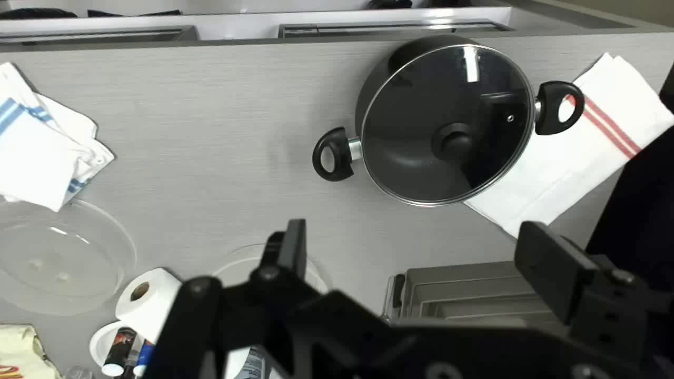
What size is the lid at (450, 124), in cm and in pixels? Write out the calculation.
Actual size ≈ 24.1 cm
Edges: (364, 121), (532, 128)
Size in the image = √((532 − 364)² + (128 − 121)²) = 168 px
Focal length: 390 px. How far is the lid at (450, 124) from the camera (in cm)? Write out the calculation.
Depth = focal length × actual size / size in the image = 390 × 24.1 / 168 = 55.9 cm
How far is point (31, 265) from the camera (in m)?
0.680
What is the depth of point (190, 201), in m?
0.691
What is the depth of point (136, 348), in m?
0.831
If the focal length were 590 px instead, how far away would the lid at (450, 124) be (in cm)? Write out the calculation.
Depth = focal length × actual size / size in the image = 590 × 24.1 / 168 = 84.6 cm
